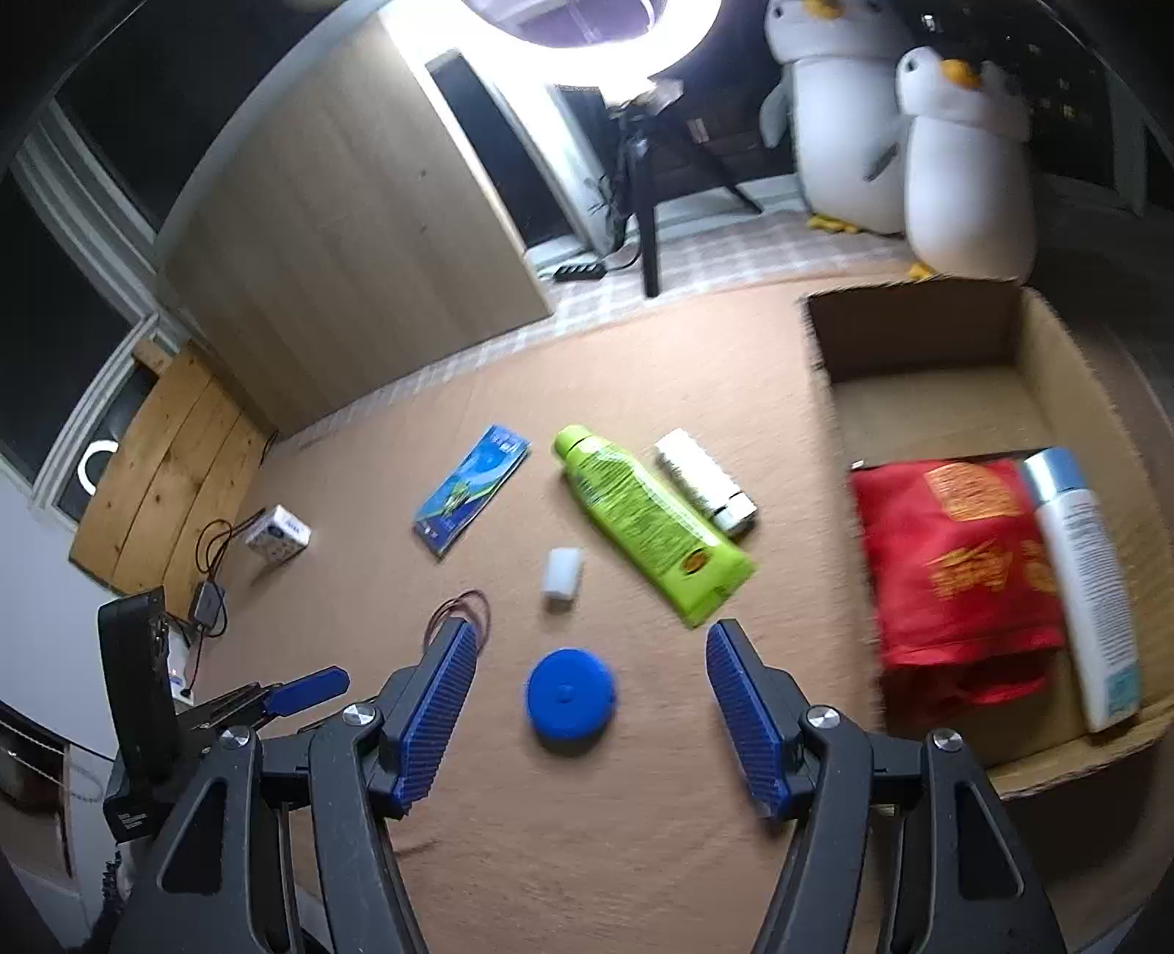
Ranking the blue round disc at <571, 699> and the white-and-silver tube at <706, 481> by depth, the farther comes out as the white-and-silver tube.
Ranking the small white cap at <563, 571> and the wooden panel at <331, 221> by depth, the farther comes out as the wooden panel.
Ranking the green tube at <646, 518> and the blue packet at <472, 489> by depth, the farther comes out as the blue packet.
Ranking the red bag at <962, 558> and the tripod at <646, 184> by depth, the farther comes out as the tripod.
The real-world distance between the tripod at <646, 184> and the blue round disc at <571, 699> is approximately 0.417m.
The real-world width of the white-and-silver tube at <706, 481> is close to 0.028m.
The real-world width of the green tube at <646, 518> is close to 0.048m.
